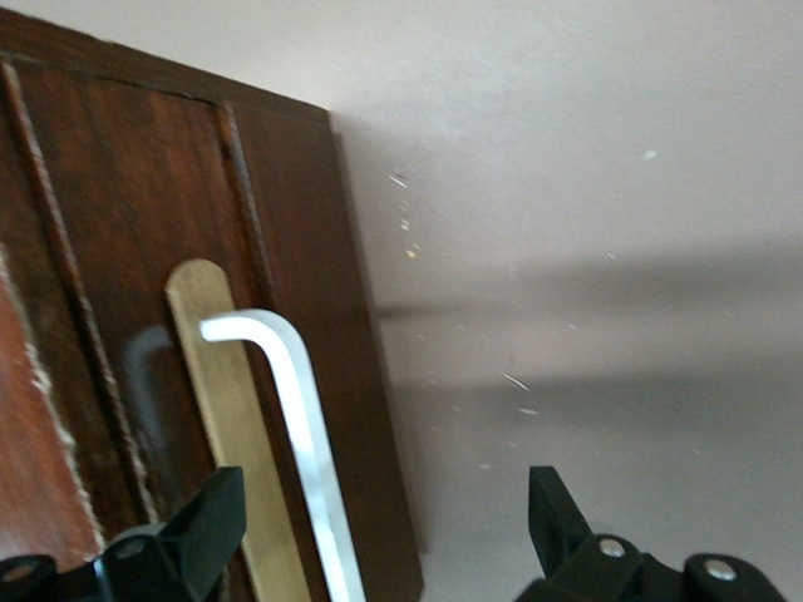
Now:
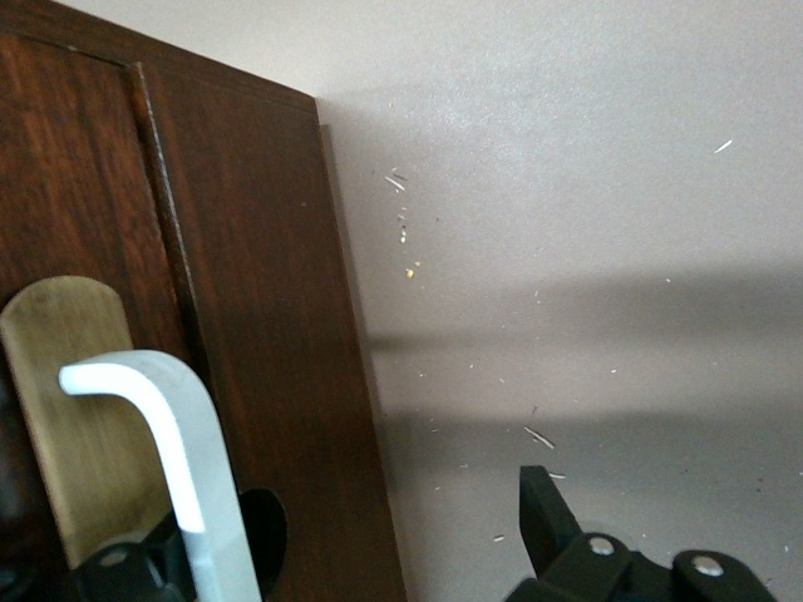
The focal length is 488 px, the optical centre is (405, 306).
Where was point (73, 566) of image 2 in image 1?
on the gripper
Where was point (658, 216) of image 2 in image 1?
[603, 207]
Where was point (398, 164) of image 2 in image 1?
[399, 166]
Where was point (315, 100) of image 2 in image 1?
[329, 113]
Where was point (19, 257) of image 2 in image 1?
[172, 247]
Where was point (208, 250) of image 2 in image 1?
[272, 239]
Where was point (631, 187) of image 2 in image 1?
[584, 185]
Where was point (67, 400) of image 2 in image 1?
[206, 345]
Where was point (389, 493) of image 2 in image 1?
[394, 436]
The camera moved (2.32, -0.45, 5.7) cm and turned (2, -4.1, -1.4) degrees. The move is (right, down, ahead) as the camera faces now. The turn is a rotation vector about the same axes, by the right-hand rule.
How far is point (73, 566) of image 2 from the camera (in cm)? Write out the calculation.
Same point in image 1: it moves with the camera, so can't triangulate
Depth by eye ≈ 11.4 cm
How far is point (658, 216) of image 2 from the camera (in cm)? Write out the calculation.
Same point in image 1: (603, 207)
Lens distortion: small
With the camera's turn undone = (603, 207) rotated by (-2, 4.1, 1.4) degrees = (646, 227)
Parallax in x = 646 − 658 = -12 px
Pixels from centre = 646 − 405 = 241 px
Depth = (focal length × move right − pixels from centre × move ahead) ÷ parallax = (488 × 2.32 − 241 × 5.7) ÷ (-12) = (1132.16 − 1373.7) ÷ (-12) = -241.54 ÷ (-12) = 20.1 cm
